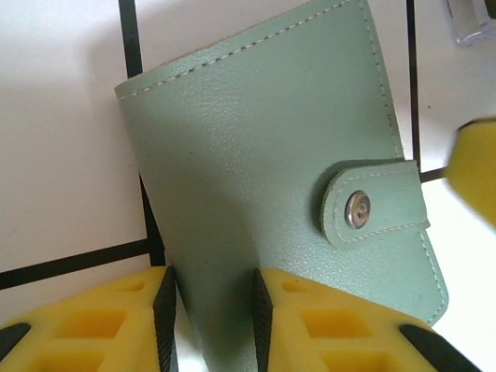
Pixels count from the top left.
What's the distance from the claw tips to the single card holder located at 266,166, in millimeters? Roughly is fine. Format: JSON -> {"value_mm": 33}
